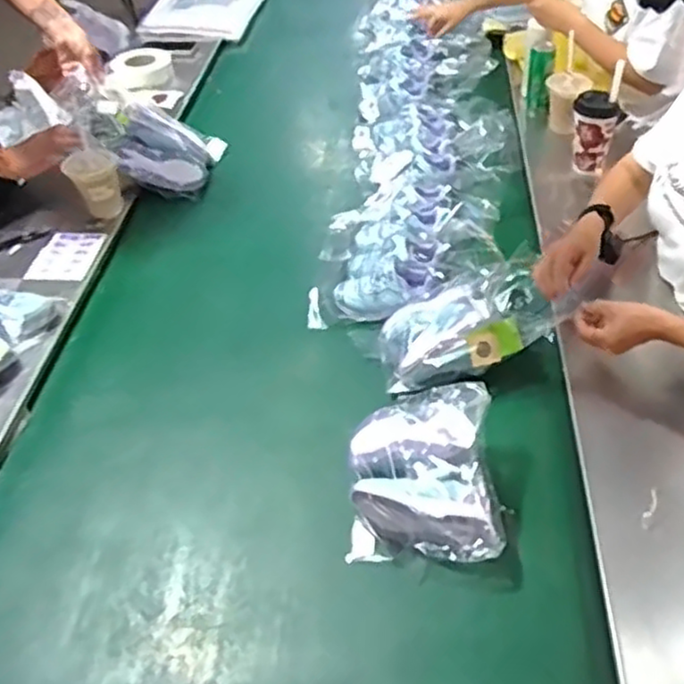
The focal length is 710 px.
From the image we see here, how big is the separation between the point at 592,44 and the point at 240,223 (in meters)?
0.857

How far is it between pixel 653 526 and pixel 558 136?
1002 mm

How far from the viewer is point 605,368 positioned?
3.400ft

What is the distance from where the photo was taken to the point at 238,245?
4.536 ft

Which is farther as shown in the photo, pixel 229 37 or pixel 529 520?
pixel 229 37

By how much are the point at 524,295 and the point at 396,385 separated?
0.839ft

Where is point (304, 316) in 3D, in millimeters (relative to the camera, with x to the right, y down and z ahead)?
(-59, -44, 1209)

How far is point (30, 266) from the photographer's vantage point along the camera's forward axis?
4.442ft

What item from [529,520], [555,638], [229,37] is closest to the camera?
[555,638]

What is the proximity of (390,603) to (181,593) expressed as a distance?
0.807 ft

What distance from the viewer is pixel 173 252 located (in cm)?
139.5

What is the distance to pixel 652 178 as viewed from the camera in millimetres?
1116

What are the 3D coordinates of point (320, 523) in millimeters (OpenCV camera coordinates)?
(-23, 229, 919)

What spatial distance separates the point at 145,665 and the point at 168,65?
152.1cm

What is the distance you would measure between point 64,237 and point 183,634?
2.707 ft

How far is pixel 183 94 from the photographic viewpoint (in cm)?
182.6

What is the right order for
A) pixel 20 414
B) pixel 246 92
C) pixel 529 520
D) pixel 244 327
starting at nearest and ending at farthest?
pixel 529 520 < pixel 20 414 < pixel 244 327 < pixel 246 92

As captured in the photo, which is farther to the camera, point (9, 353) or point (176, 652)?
point (9, 353)

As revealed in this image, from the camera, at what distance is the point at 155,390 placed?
1.145m

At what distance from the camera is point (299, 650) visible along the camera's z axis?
0.822 metres

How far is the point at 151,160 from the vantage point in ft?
4.814

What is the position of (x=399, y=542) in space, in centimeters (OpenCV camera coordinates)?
(7.4, 24.5, 88.0)

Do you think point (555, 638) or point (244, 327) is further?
point (244, 327)
